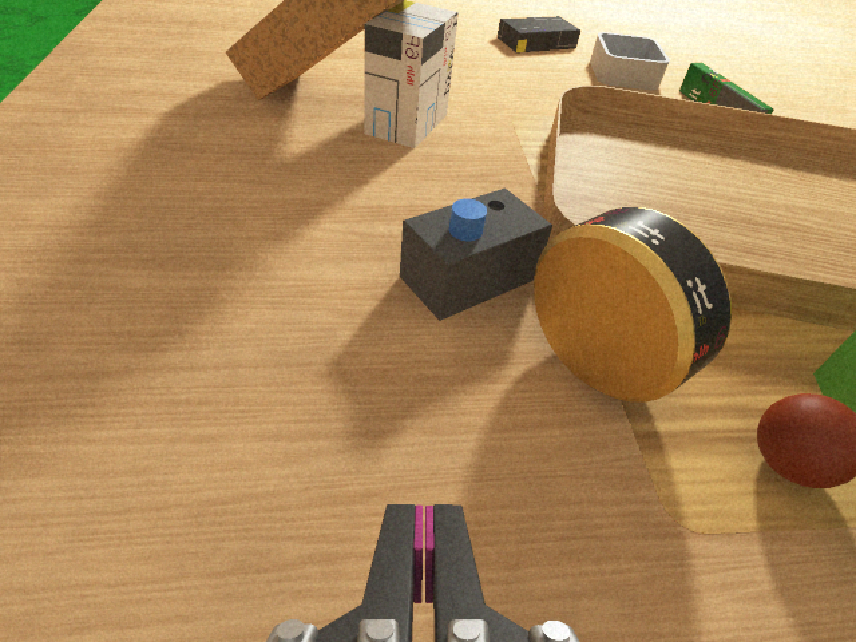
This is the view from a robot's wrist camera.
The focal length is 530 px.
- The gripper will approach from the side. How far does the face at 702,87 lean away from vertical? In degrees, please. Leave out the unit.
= 0
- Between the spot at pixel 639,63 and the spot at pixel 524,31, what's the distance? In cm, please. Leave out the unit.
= 12.7
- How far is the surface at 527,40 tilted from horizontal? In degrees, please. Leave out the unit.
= 89
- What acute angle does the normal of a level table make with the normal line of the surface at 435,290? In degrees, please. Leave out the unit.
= 90
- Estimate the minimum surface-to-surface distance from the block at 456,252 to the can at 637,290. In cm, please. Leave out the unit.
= 2.2
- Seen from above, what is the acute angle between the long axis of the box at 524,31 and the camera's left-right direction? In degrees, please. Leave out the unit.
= 23
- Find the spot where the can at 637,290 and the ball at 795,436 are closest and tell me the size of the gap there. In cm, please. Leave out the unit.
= 3.2
